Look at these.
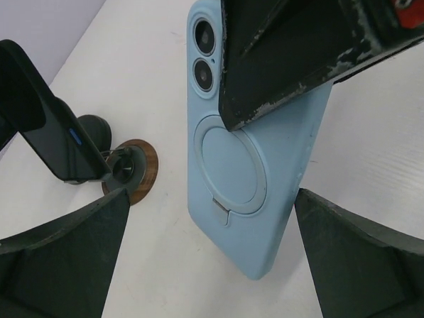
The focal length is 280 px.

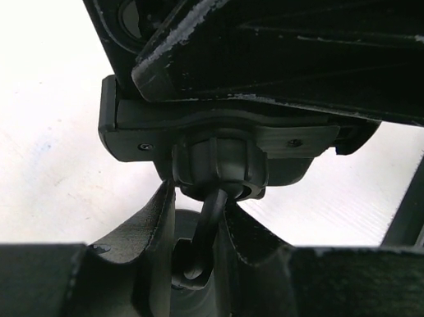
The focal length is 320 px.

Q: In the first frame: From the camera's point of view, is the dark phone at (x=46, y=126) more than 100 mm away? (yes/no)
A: Yes.
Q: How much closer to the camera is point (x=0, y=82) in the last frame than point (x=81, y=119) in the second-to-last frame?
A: 145 mm.
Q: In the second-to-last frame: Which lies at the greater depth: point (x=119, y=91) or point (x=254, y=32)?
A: Point (x=119, y=91).
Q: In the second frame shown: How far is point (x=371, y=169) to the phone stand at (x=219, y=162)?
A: 260 mm.
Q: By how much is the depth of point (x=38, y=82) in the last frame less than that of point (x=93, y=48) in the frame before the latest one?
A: 228 mm.
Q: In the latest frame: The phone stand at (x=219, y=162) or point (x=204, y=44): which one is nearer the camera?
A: Point (x=204, y=44).
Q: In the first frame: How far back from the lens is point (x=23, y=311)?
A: 70 mm.
